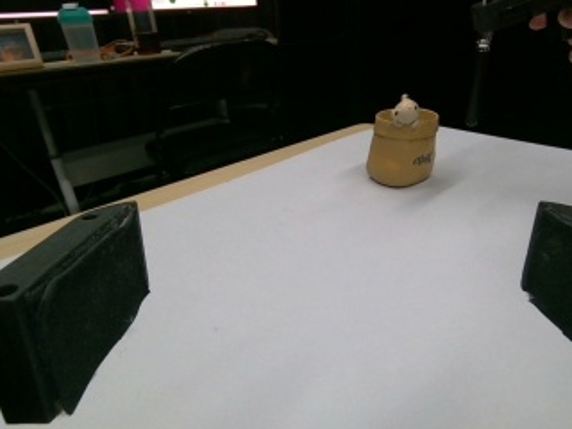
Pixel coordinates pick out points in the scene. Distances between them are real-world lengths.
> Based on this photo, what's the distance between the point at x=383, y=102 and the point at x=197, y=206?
around 123.4 centimeters
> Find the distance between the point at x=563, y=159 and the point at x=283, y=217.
around 40.1 centimeters
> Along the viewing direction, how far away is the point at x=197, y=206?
around 46.4 centimeters
